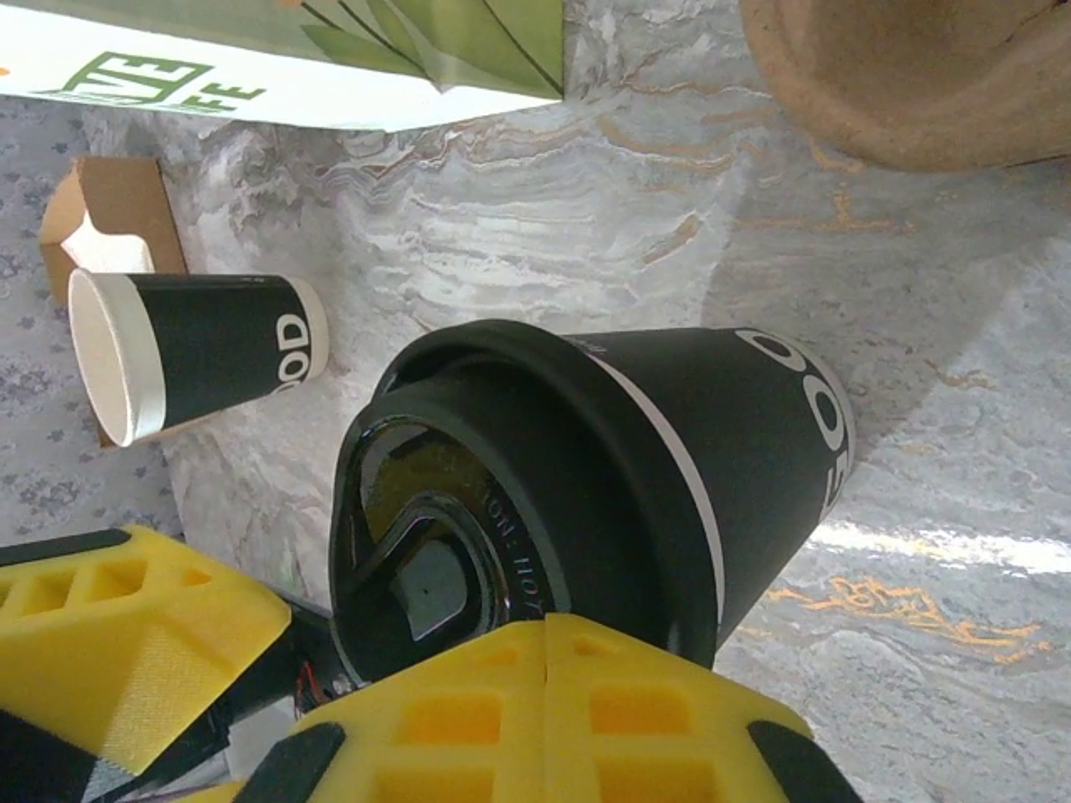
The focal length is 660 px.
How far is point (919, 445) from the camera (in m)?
0.17
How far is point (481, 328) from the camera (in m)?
0.12
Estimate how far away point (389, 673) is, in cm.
12.7
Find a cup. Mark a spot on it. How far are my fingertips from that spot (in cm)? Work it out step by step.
Where the fingertips would meet: at (545, 649), depth: about 9.3 cm
Cup: at (173, 350), depth: about 30.8 cm
Ahead = object depth - fingertip depth = 30.8 - 9.3 = 21.5 cm
Right of the fingertips: about -17.4 cm
Down from the fingertips: about -6.0 cm
Total distance = sqrt(ahead^2 + right^2 + down^2) = sqrt(21.5^2 + (-17.4)^2 + (-6.0)^2) = 28.3 cm
